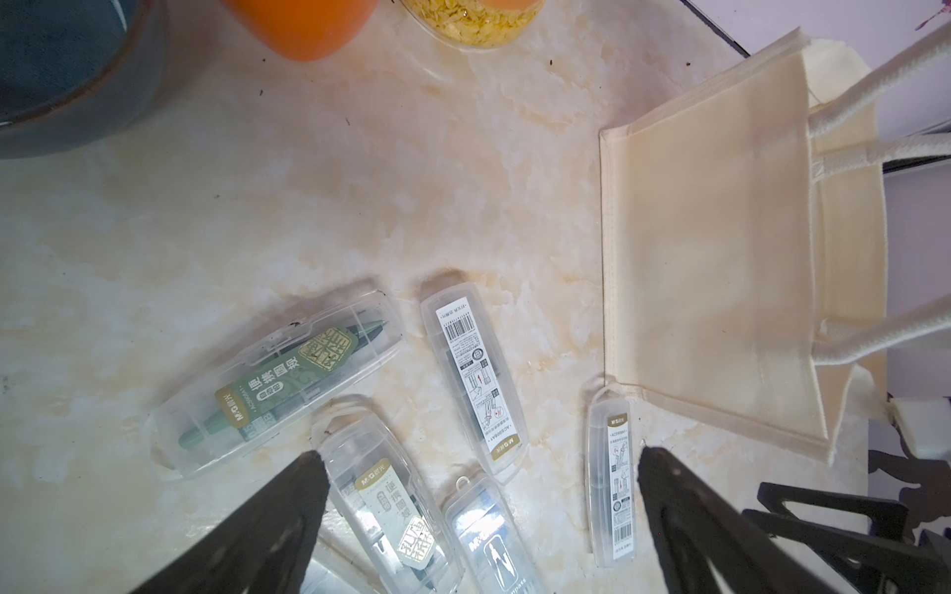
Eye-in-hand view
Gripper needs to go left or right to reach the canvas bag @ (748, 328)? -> Right.
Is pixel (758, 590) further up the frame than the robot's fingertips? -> No.
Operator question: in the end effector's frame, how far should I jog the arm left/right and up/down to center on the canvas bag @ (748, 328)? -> It's 17.1 centimeters right and 3.0 centimeters down in the gripper's frame.
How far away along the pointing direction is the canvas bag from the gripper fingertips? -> That'd be 11.4 centimeters.
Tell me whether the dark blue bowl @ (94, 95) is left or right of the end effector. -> Easy: left.
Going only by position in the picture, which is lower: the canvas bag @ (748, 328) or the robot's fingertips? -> In the picture, the robot's fingertips appear lower than the canvas bag @ (748, 328).
